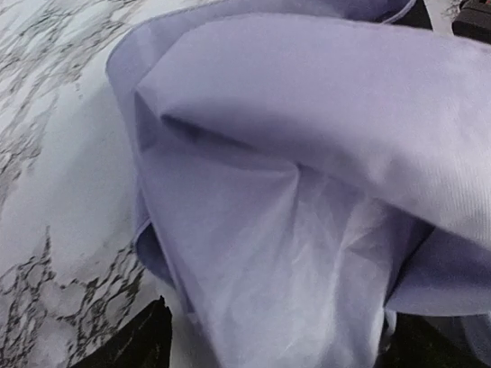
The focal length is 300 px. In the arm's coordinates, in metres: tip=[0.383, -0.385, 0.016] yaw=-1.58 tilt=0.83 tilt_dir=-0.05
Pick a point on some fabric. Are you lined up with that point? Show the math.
Fabric: pixel (379, 211)
Spot straight below the gripper: (275, 318)
Error right in the picture: about 0.032 m
Error up in the picture: about 0.031 m
Picture right, in the arm's axes = (cos(yaw), sin(yaw)) = (cos(-1.58), sin(-1.58)) = (-0.009, -1.000)
Picture up, in the arm's axes = (-sin(yaw), cos(yaw)) = (1.000, -0.009)
Move = error right * picture right + error up * picture up = 0.032 * (-0.009, -1.000) + 0.031 * (1.000, -0.009) = (0.031, -0.032) m
Goal = tip + move = (0.383, -0.385) + (0.031, -0.032) = (0.414, -0.417) m
Length of the move = sqrt(0.031^2 + (-0.032)^2) = 0.045 m
Lined up (within 0.02 m)? 0.045 >= 0.02, so no
